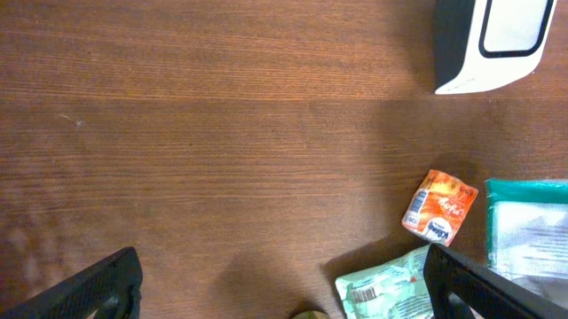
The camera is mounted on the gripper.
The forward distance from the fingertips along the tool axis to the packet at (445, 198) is twenty centimetres.
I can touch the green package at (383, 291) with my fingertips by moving eleven centimetres to the right, nineteen centimetres down and fourteen centimetres forward.
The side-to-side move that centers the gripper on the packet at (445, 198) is eighteen centimetres to the right.
